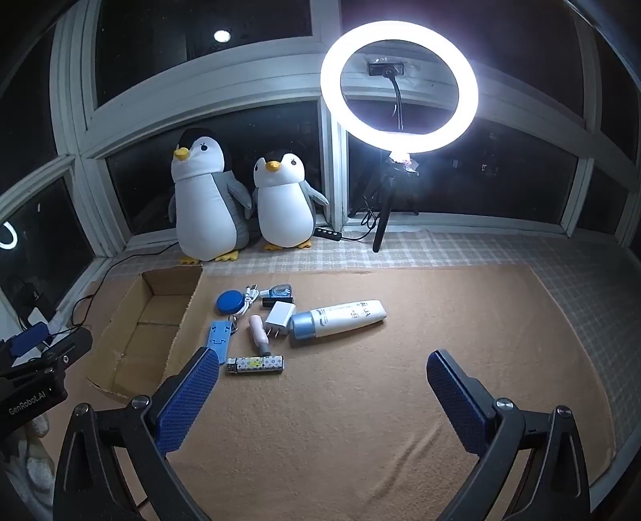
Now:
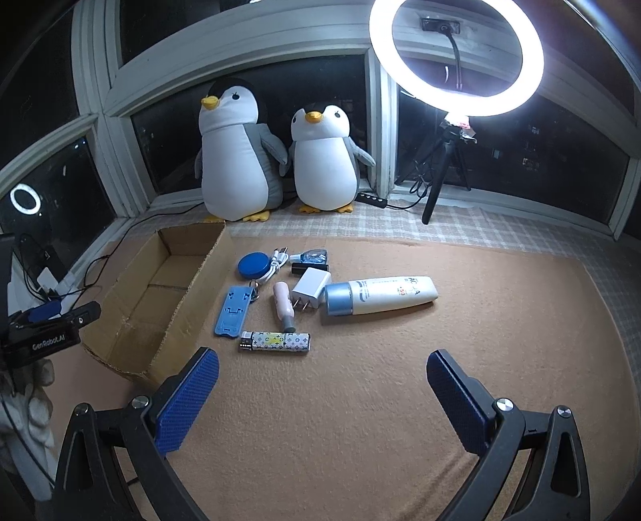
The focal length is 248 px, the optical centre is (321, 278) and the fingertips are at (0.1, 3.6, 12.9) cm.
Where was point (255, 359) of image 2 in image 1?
[241, 380]
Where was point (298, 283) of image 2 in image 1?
[269, 315]
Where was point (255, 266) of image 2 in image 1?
[231, 302]
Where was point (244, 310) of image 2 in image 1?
[226, 341]
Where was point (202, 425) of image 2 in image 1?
[201, 437]
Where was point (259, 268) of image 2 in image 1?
[234, 304]
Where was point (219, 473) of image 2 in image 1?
[223, 474]
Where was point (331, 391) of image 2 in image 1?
[304, 399]
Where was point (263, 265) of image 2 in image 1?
[238, 301]
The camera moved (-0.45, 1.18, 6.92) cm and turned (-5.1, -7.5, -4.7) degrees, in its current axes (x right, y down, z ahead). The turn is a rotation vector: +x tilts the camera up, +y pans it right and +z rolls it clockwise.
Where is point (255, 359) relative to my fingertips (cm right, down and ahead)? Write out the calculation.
Same point in image 1: (241, 380)
Lens distortion: too large to triangulate
Depth by eye: about 26.7 cm
Right of the camera: about -7.6 cm
Down from the camera: about 9.4 cm
From the fingertips = (right, down, depth) - fingertips = (-7.6, 9.4, 26.7) - (0.1, 3.6, 12.9) = (-7.7, 5.8, 13.8) cm
Between the fingers? no
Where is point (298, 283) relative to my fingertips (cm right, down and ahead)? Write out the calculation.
Same point in image 1: (269, 315)
Lens distortion: small
Corrected for the turn = (269, 315) rotated by (5.1, 7.5, 4.7) degrees = (301, 289)
Shift in y = 289 - 283 = 6 px, too small to triangulate
Depth by eye: about 31.6 cm
Right of the camera = (x - centre x) * depth / focal length = (298 - 321) * 31.6 / 248 = -2.9 cm
Down from the camera = (y - centre y) * depth / focal length = (283 - 278) * 31.6 / 248 = 0.6 cm
From the fingertips = (right, down, depth) - fingertips = (-2.9, 0.6, 31.6) - (0.1, 3.6, 12.9) = (-3.0, -3.0, 18.7) cm
Between the fingers? no
